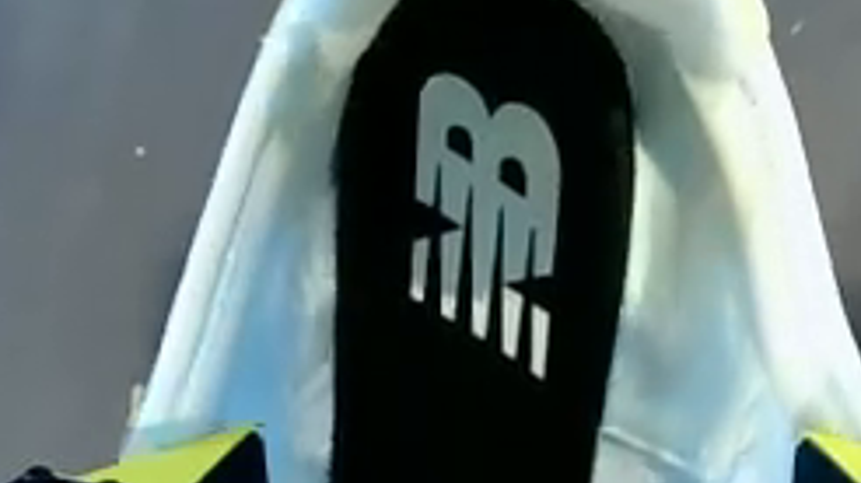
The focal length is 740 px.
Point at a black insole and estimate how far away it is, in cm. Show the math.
Pixel: (470, 358)
Edge pixels: (338, 299), (621, 311)
Size in the image = √((621 − 338)² + (311 − 299)²) = 283 px
Real size ≈ 5.7 cm
Depth = focal length × real size / size in the image = 740 × 5.7 / 283 = 14.9 cm
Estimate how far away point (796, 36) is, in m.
0.193
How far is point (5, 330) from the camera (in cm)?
18.2
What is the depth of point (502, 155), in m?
0.144
